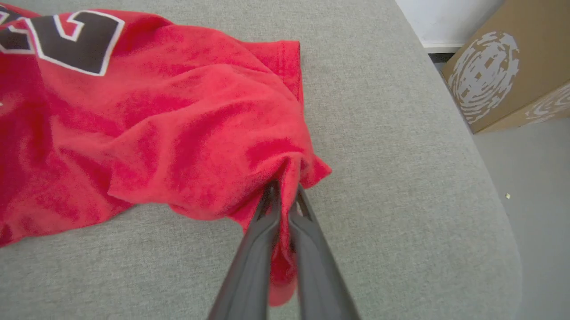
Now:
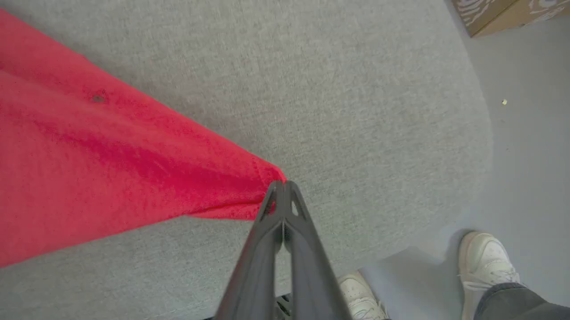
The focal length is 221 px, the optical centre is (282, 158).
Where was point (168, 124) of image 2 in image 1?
hidden
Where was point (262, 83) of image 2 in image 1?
[329, 224]
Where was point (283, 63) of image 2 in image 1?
[348, 206]
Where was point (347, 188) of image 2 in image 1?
out of view
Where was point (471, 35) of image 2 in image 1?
[474, 132]
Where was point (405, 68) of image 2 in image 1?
[451, 212]
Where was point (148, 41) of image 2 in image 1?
hidden
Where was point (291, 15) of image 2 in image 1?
[355, 161]
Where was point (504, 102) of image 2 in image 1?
[507, 196]
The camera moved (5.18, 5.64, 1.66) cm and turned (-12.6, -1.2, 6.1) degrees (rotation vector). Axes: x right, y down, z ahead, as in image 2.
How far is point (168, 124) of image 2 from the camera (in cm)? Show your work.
In image 1: hidden, so can't triangulate
Depth by eye ≈ 12.9 cm
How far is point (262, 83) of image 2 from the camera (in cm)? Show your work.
In image 1: (329, 224)
Lens distortion: small
Without the rotation = (329, 224) rotated by (12.6, 1.2, -6.1) degrees = (336, 168)
Parallax in y = 168 − 83 = 85 px
Pixels from centre = 168 − 158 = 10 px
Depth = (focal length × move down − pixels from centre × move ahead) / parallax = (221 × 5.64 − 10 × 1.66) / 85 = (1246.44 − 16.6) / 85 = 1229.84 / 85 = 14.5 cm
